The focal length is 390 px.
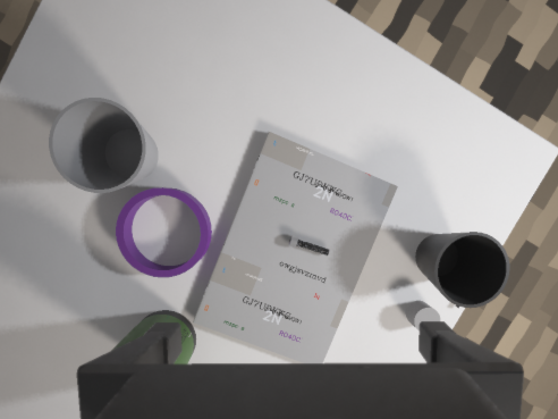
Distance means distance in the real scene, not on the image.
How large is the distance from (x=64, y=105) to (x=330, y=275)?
12.80 inches

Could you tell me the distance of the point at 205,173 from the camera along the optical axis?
0.416 metres

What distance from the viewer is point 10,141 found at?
41.3cm

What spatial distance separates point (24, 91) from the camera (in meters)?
0.411

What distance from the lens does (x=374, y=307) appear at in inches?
16.73

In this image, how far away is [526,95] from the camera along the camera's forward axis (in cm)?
113.8

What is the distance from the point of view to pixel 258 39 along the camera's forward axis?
41.1 cm

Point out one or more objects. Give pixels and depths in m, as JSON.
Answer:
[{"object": "bolt", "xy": [307, 245], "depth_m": 0.400}, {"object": "book", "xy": [286, 278], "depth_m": 0.410}, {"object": "cap", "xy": [421, 313], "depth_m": 0.398}, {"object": "cup", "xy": [464, 267], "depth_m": 0.405}]

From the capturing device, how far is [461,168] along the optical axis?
419 mm

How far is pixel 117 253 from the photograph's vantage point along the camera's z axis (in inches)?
16.51

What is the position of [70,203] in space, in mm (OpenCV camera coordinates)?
(-215, -4, 417)

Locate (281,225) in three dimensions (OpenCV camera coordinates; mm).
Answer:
(4, 18, 408)
